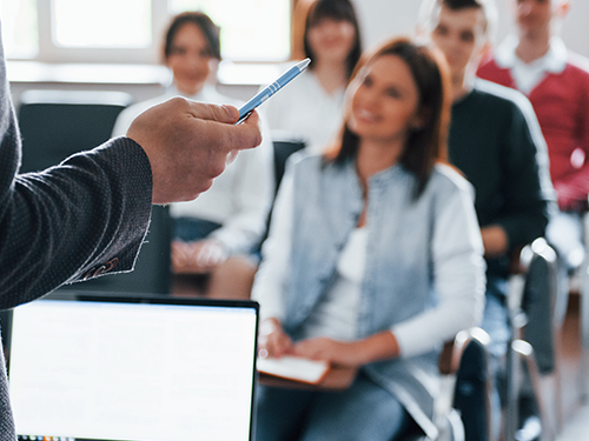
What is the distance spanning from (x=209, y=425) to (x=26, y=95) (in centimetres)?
437

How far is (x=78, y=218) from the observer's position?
0.67 m

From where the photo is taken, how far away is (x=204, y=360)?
1189 millimetres

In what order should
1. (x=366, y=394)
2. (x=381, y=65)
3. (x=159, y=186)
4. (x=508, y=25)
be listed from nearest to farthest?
(x=159, y=186) < (x=366, y=394) < (x=381, y=65) < (x=508, y=25)

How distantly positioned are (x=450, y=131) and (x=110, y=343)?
2253mm

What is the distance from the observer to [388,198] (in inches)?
95.9

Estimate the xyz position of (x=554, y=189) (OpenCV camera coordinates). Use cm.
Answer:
(103, -12, 389)

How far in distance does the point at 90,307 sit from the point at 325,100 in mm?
2863

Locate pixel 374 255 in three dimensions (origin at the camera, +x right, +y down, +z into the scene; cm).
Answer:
(19, 9, 238)

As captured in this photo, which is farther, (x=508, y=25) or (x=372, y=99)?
(x=508, y=25)

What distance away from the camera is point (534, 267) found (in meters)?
3.37

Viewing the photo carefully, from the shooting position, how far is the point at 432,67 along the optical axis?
102 inches

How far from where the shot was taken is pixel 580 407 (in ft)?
12.4

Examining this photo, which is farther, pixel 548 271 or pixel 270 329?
pixel 548 271

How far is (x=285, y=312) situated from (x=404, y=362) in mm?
339

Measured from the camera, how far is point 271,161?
130 inches

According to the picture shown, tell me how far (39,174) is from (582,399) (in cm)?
352

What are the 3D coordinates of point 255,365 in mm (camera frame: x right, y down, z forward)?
(-48, 176, 1185)

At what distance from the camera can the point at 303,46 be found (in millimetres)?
3963

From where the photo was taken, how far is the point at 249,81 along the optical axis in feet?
17.1

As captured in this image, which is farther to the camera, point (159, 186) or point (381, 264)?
point (381, 264)

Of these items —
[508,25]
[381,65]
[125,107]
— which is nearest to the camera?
[381,65]

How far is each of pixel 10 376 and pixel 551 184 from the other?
3106 millimetres
